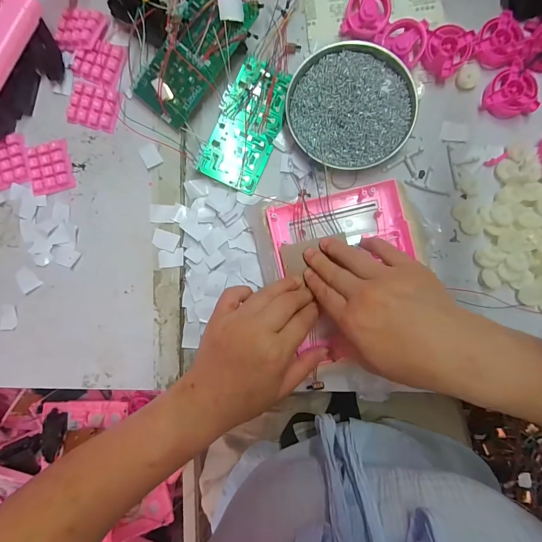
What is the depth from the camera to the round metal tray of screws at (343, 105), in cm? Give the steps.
Edge pixels: (284, 105), (418, 105)
Actual size across the line of sight ≈ 14.7 cm
Size in the image = 418 − 284 = 134 px
Focal length ≈ 320 px
Distance from the camera = focal length × actual size ÷ size in the image = 320 × 14.7 ÷ 134 = 35.1 cm
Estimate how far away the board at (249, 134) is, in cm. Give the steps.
Edge pixels: (269, 64), (219, 182)
Actual size across the line of sight ≈ 14.5 cm
Size in the image = √((269 − 219)² + (182 − 64)²) = 128 px
Distance from the camera = focal length × actual size ÷ size in the image = 320 × 14.5 ÷ 128 = 36.2 cm
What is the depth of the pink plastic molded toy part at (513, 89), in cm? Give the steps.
Edge pixels: (480, 102), (539, 102)
Actual size across the line of sight ≈ 6.4 cm
Size in the image = 539 − 480 = 59 px
Distance from the camera = focal length × actual size ÷ size in the image = 320 × 6.4 ÷ 59 = 34.7 cm
